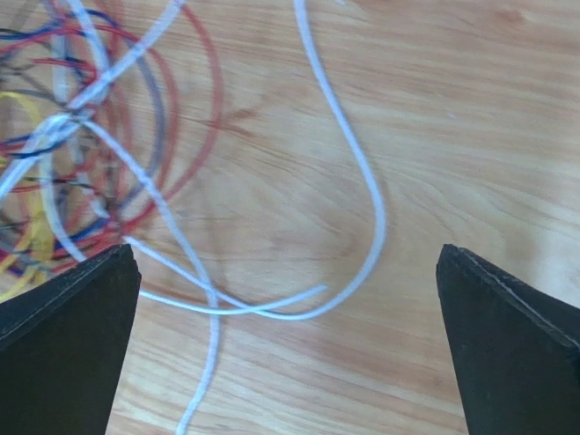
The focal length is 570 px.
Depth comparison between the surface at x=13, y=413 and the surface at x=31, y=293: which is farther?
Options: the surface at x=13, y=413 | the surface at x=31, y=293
the surface at x=31, y=293
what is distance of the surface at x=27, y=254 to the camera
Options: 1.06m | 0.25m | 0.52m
0.25m
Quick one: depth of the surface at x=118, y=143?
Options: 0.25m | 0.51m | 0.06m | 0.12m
0.25m
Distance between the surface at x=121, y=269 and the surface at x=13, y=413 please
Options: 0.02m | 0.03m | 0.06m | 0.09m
0.06m
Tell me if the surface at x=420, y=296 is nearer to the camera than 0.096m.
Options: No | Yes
No
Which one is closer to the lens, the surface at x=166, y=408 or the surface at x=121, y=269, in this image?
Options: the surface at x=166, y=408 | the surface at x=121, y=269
the surface at x=121, y=269
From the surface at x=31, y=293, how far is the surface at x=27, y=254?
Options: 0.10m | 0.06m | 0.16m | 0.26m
0.16m
